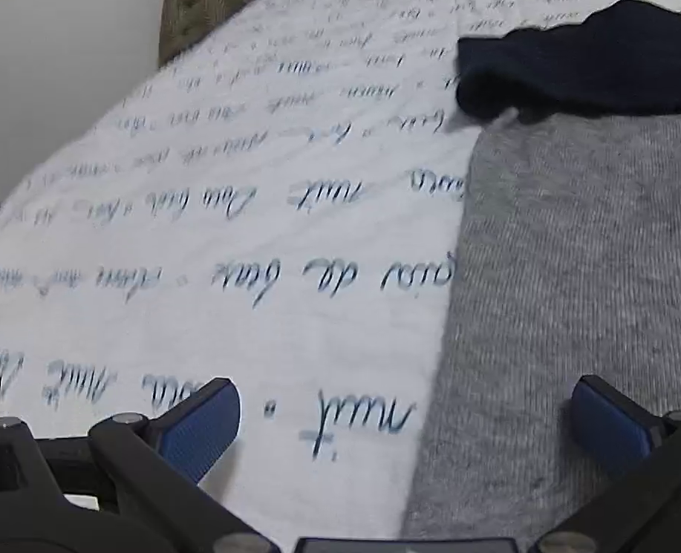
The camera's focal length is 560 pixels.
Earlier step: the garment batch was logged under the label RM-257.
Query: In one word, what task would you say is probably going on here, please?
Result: Folding
Query: please estimate depth for the white sheet at x=189, y=203
Measure in millimetres. Number only.
Result: 317
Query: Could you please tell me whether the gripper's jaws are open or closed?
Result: The gripper's jaws are open.
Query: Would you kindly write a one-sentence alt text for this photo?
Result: A gripper with blue-padded fingers hovers over grey and dark fabric lying on a white sheet printed with blue handwriting.
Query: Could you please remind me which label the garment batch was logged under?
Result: Label RM-257
